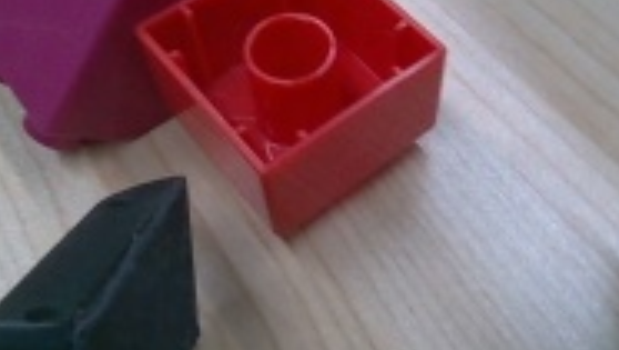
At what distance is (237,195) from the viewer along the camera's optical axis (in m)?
0.117

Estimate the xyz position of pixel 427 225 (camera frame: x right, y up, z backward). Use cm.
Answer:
(1.9, -0.8, -11.2)

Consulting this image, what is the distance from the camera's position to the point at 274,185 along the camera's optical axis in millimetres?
95

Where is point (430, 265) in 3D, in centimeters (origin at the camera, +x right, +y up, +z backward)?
(1.9, -1.4, -10.8)

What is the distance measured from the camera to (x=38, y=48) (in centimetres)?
11.3

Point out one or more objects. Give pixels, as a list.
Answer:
- red block [294,71]

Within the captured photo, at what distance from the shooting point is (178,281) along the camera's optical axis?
0.278ft

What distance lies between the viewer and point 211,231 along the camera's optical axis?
0.373 feet

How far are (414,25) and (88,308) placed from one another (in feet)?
0.174

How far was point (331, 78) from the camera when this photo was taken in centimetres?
9.8

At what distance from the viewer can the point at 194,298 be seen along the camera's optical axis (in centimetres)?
10.2

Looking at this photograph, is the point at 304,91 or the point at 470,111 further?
the point at 470,111

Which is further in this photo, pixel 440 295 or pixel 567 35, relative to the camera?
pixel 567 35

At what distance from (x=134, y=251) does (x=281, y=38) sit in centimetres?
4.2

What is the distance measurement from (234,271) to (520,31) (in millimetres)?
67

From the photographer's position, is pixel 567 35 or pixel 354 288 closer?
pixel 354 288

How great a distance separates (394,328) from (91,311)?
0.052 metres

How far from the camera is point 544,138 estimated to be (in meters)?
0.118
